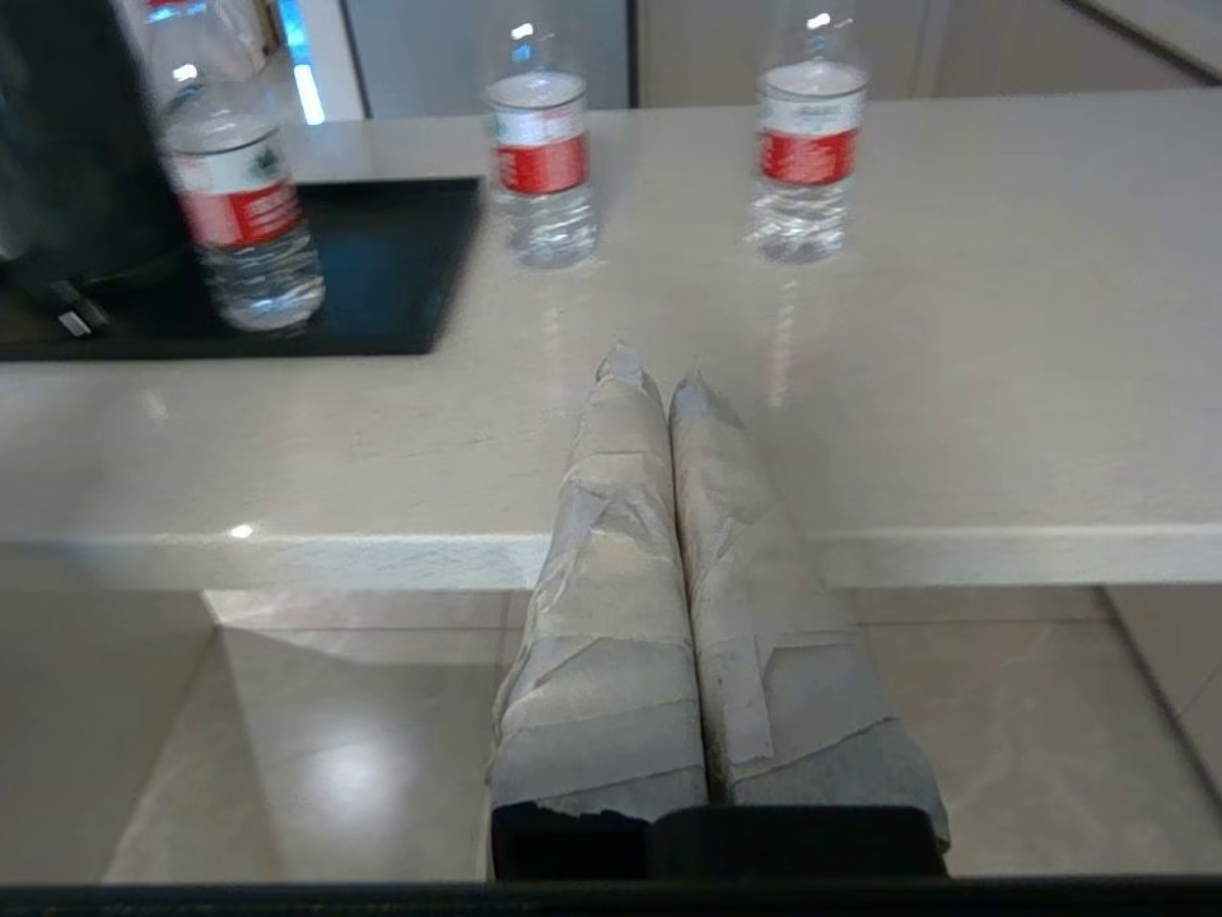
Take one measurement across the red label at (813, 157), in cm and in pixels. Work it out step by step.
Real size ≈ 6.0 cm
Edges: (760, 158), (854, 157)
Apparent size = √((854 - 760)² + (158 - 157)²) = 94 px
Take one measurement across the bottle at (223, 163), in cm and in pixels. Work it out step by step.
Real size ≈ 6.3 cm
Edges: (172, 178), (280, 147)
Apparent size = √((280 - 172)² + (178 - 147)²) = 112 px
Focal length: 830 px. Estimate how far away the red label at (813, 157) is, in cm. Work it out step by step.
Distance = focal length × real size / apparent size = 830 × 6.0 / 94 = 53.0 cm
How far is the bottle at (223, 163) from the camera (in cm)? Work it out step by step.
Distance = focal length × real size / apparent size = 830 × 6.3 / 112 = 46.7 cm
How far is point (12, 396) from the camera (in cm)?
49.7
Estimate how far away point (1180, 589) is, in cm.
113.4
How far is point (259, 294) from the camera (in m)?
0.517
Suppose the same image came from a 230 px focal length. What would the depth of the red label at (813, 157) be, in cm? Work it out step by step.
Distance = focal length × real size / apparent size = 230 × 6.0 / 94 = 14.7 cm
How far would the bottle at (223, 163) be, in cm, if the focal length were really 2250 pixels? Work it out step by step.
Distance = focal length × real size / apparent size = 2250 × 6.3 / 112 = 126.6 cm
